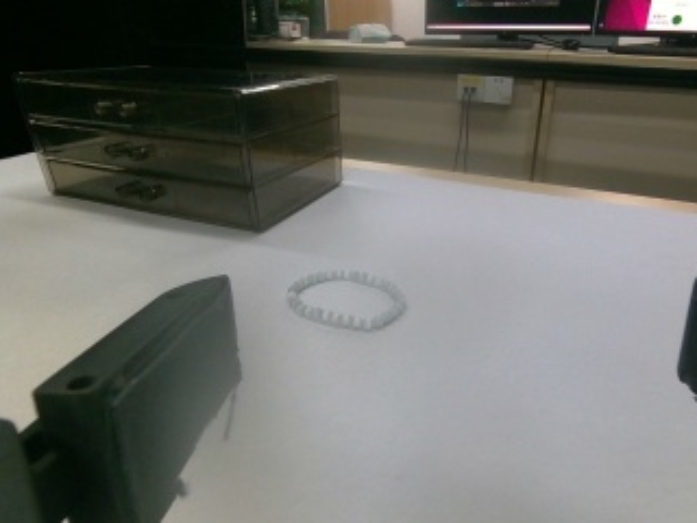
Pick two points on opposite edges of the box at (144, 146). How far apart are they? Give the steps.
Physical span ≈ 26.4 cm
Opposite edges: (33, 142), (340, 154)
Apparent span = √((340 − 33)² + (154 − 142)²) = 307 px
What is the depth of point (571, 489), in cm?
16.7
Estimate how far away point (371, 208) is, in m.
0.409
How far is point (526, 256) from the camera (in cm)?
33.1
